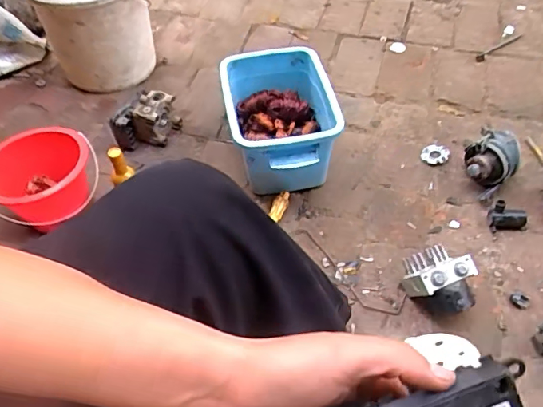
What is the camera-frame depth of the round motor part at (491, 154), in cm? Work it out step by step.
Edges: (489, 128), (489, 187)
Actual size parallel to the image plane ≈ 11.0 cm
Size in pixels = 187 − 128 = 59 px
Focal length ≈ 490 px
Distance = focal length × actual size / size in pixels = 490 × 11.0 / 59 = 91.4 cm
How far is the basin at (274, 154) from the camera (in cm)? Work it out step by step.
Edges: (282, 47), (281, 191)
Actual size parallel to the image plane ≈ 27.9 cm
Size in pixels = √((282 − 281)² + (191 − 47)²) = 144 px
Distance = focal length × actual size / size in pixels = 490 × 27.9 / 144 = 94.9 cm
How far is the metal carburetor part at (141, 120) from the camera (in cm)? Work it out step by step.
Edges: (109, 121), (182, 121)
Actual size parallel to the image plane ≈ 15.5 cm
Size in pixels = 182 − 109 = 73 px
Distance = focal length × actual size / size in pixels = 490 × 15.5 / 73 = 104.0 cm
